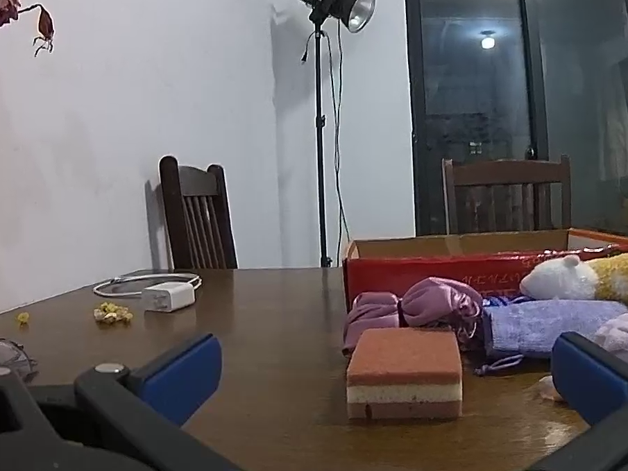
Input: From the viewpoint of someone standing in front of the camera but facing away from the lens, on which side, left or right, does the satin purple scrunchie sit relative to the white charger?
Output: Right
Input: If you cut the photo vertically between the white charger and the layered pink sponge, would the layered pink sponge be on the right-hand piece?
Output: Yes
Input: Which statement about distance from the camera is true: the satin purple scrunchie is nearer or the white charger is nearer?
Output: The satin purple scrunchie is nearer
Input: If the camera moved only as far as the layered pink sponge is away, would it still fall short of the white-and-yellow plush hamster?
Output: Yes
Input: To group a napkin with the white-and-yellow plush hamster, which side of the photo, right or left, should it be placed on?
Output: Right
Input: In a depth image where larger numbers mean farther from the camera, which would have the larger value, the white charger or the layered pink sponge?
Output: The white charger
